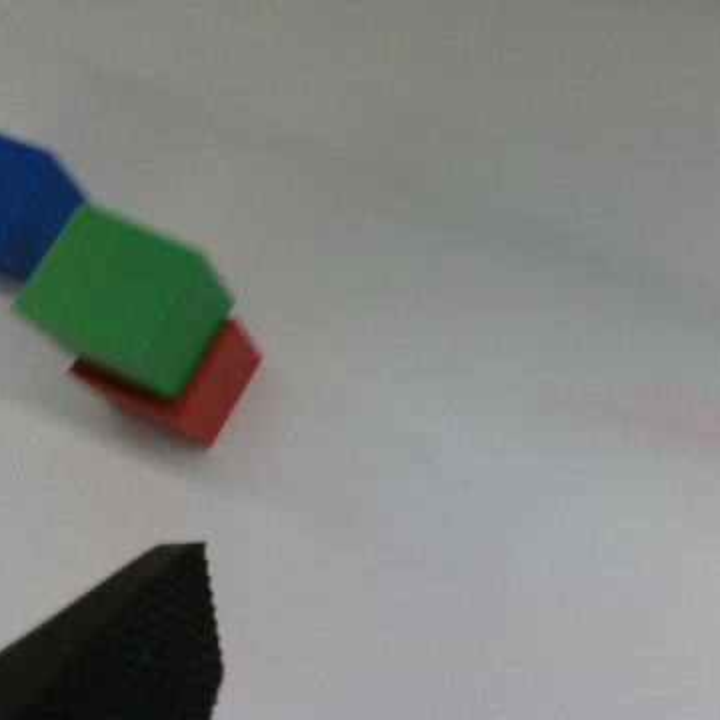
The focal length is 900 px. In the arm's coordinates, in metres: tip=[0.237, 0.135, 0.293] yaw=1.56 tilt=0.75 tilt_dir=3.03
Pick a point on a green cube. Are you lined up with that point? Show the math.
Green cube: pixel (127, 299)
Going straight down, the gripper lands at: (458, 703)
Gap right in the picture ≈ -0.131 m
Gap up in the picture ≈ 0.138 m
Picture right, in the arm's axes = (cos(yaw), sin(yaw)) = (cos(1.56), sin(1.56)) = (0.011, 1.000)
Picture up, in the arm's axes = (-sin(yaw), cos(yaw)) = (-1.000, 0.011)
Move = gap right × picture right + gap up × picture up = -0.131 × (0.011, 1.000) + 0.138 × (-1.000, 0.011) = (-0.139, -0.129) m
Goal = tip + move = (0.237, 0.135) + (-0.139, -0.129) = (0.098, 0.006) m
Distance to move = √((-0.139)² + (-0.129)²) = 0.190 m
Lined up (within 0.02 m)? 0.190 ≥ 0.02, so no
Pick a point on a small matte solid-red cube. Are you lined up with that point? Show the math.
Small matte solid-red cube: pixel (193, 417)
Going straight down, the gripper lands at: (458, 703)
Gap right in the picture ≈ -0.117 m
Gap up in the picture ≈ 0.113 m
Picture right, in the arm's axes = (cos(yaw), sin(yaw)) = (cos(1.56), sin(1.56)) = (0.011, 1.000)
Picture up, in the arm's axes = (-sin(yaw), cos(yaw)) = (-1.000, 0.011)
Move = gap right × picture right + gap up × picture up = -0.117 × (0.011, 1.000) + 0.113 × (-1.000, 0.011) = (-0.114, -0.116) m
Goal = tip + move = (0.237, 0.135) + (-0.114, -0.116) = (0.123, 0.019) m
Distance to move = √((-0.114)² + (-0.116)²) = 0.163 m
Lined up (within 0.02 m)? 0.163 ≥ 0.02, so no
